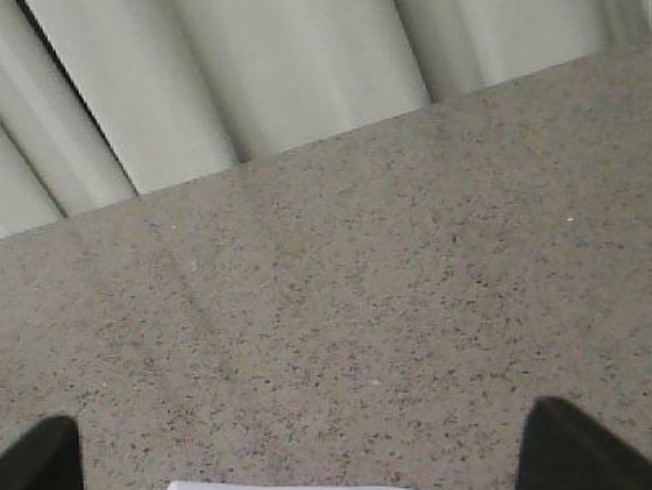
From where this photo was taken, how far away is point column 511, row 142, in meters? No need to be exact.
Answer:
0.55 m
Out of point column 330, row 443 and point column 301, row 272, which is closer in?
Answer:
point column 330, row 443
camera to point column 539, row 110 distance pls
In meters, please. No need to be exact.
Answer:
0.57 m
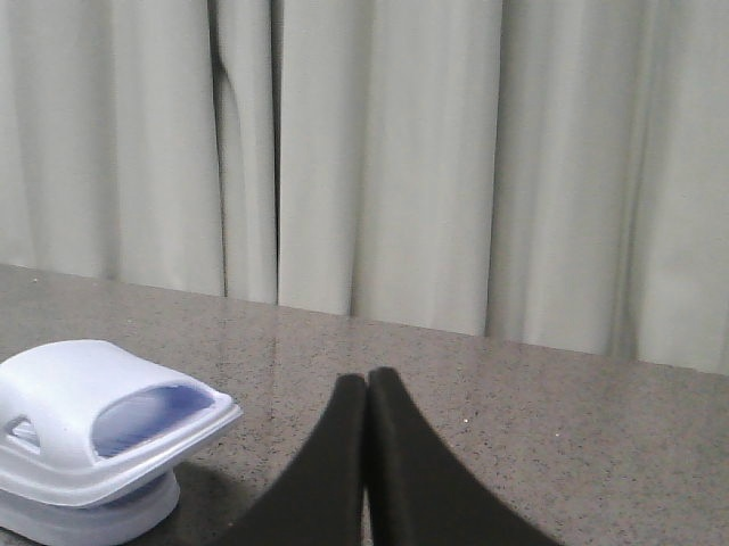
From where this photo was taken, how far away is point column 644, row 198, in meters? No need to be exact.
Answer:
0.61 m
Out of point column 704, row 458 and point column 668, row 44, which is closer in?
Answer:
point column 704, row 458
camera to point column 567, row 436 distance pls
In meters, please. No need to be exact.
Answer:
0.45 m
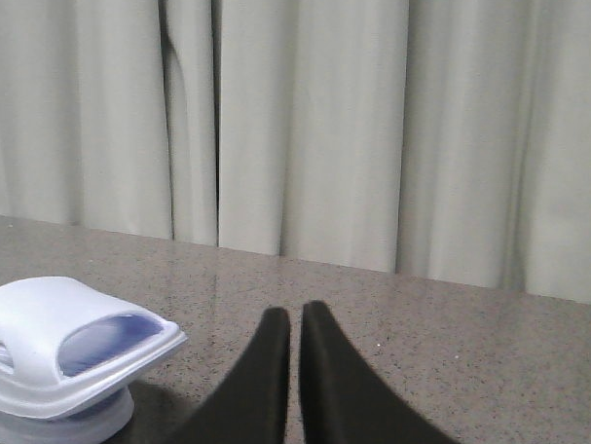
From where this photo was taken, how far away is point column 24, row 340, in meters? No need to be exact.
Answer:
0.27 m
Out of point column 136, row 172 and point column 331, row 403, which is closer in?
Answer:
point column 331, row 403
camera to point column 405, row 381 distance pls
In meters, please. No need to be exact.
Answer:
0.41 m
